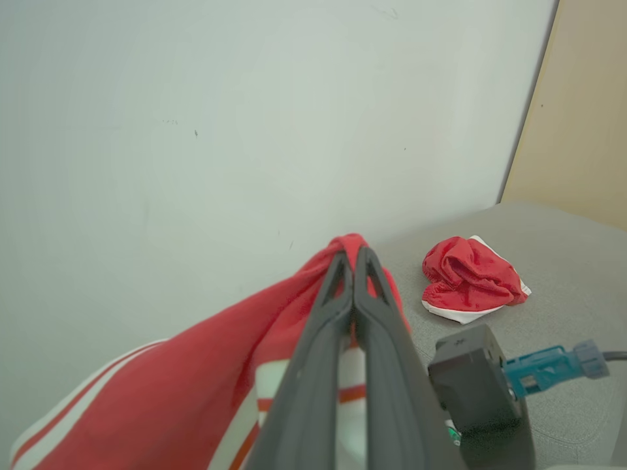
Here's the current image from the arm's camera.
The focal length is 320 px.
(1) How far into the scene is pixel <7, 241>, counting from the camera, in cm? Round it. Return JSON.
Solution: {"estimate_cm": 43}
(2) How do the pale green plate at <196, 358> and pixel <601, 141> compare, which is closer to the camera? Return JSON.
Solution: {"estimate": null}
(3) How far does the camera sit from the white wall at <159, 131>, in cm? Round it. Return JSON.
Solution: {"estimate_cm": 50}
(4) If you measured from the camera, would pixel <130, 155> or pixel <463, 50> be closer? Return JSON.
Solution: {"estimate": "pixel <130, 155>"}
